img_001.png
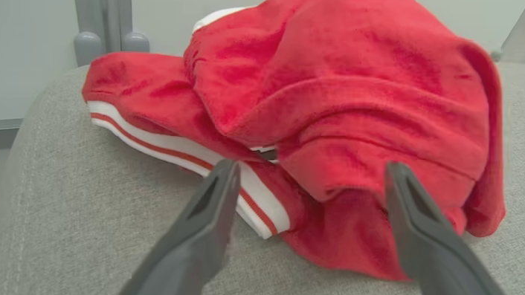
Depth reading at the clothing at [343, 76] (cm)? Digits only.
12.1
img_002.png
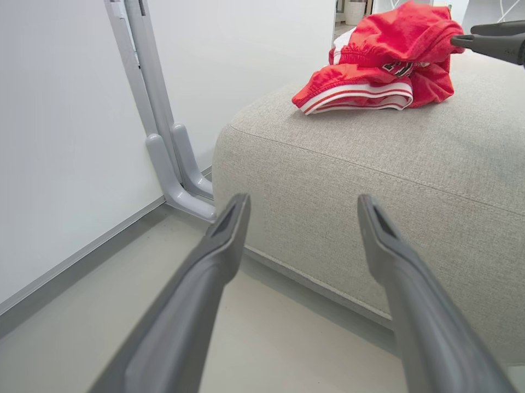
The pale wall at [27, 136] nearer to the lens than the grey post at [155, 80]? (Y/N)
Y
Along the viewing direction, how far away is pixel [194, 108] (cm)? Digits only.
66.2
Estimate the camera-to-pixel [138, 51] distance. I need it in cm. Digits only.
52.2
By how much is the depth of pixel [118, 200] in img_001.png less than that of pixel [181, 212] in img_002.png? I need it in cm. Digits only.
50.9
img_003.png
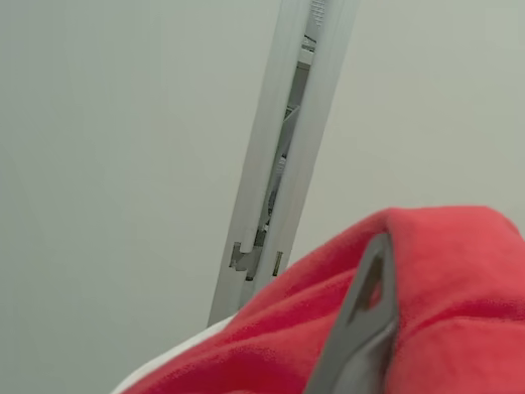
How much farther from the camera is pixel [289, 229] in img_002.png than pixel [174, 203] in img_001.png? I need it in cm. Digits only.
17.1
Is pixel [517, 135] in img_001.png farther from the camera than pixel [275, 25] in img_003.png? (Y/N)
N
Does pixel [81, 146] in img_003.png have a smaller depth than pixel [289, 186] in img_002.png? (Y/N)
N
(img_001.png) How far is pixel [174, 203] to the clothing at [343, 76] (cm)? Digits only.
13.4
